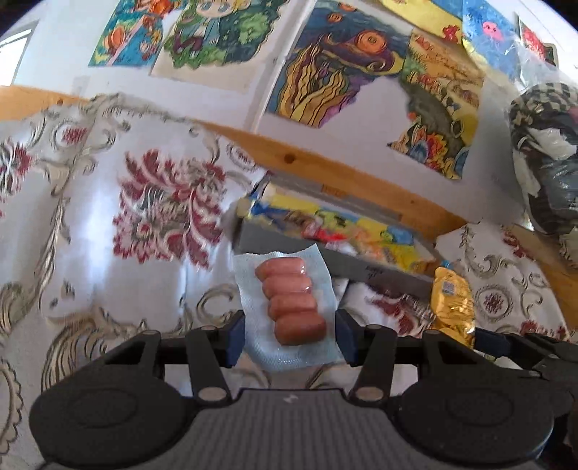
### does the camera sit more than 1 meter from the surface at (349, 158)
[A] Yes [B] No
B

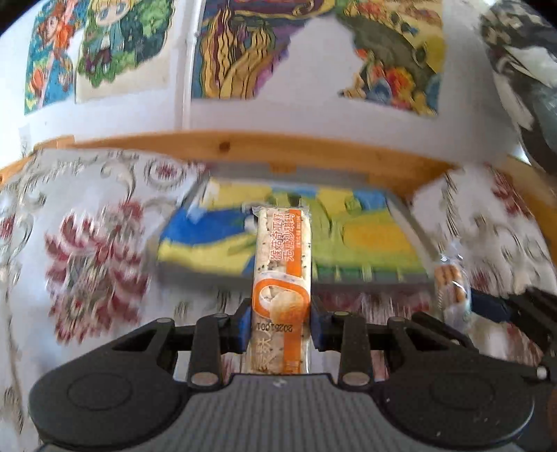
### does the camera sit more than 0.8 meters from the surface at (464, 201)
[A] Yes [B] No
B

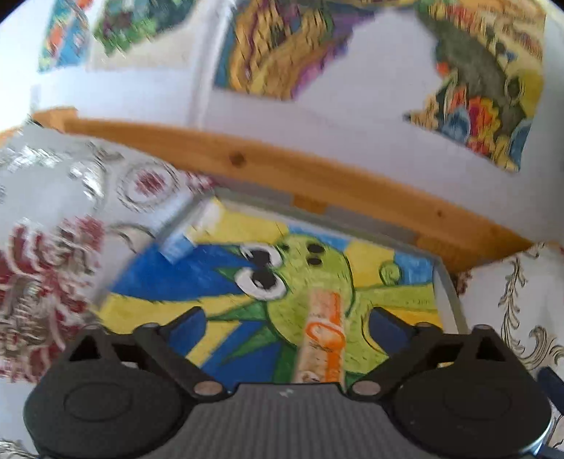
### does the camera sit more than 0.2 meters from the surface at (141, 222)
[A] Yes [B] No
A

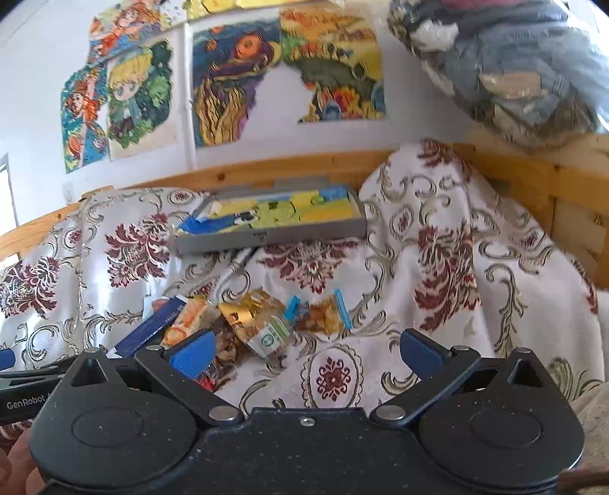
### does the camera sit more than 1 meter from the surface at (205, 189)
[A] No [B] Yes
A

